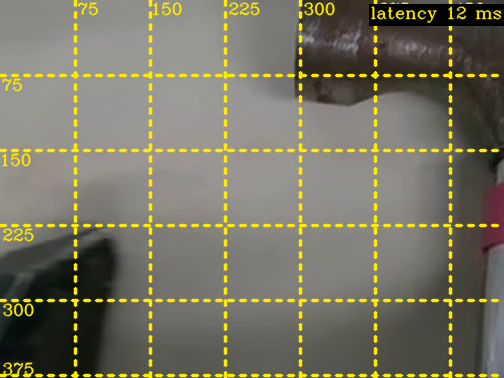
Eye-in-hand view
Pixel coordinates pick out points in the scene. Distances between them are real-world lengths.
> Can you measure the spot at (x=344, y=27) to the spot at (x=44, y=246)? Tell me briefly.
It's about 48 mm.
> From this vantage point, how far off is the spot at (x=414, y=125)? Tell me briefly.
Maybe 105 mm.
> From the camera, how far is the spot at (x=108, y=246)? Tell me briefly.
Approximately 99 mm.
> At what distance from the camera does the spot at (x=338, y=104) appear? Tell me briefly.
Maybe 105 mm.
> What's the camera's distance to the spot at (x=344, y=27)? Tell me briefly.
Around 97 mm.
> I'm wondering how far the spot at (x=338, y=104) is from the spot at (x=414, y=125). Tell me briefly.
About 11 mm, straight-line.
